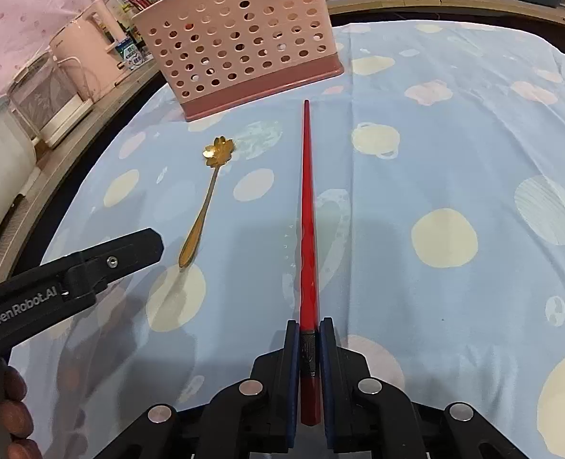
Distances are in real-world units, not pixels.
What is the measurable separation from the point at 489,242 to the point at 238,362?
0.13 meters

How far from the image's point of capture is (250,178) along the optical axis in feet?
0.67

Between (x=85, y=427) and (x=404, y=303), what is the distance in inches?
8.38

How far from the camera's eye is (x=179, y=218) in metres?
0.21

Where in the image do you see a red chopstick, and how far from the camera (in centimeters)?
(308, 223), 15.6 centimeters

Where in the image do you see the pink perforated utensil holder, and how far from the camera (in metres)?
[238,31], 0.234 metres

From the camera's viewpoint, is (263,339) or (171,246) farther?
(171,246)

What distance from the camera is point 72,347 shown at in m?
0.18

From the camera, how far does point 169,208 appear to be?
22.2 cm

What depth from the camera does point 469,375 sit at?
0.291 feet

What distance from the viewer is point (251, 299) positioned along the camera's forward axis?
147mm

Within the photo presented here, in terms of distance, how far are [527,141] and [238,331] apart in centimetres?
21.7

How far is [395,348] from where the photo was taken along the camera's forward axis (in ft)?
0.35

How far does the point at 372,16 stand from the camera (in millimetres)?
451

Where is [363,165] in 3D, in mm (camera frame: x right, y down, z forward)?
(49, -40, 175)

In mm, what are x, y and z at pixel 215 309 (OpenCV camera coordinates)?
(-36, 42, 151)

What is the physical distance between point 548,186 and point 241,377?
0.652 ft

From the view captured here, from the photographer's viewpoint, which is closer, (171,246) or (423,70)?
(171,246)

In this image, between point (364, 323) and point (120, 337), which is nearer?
point (364, 323)
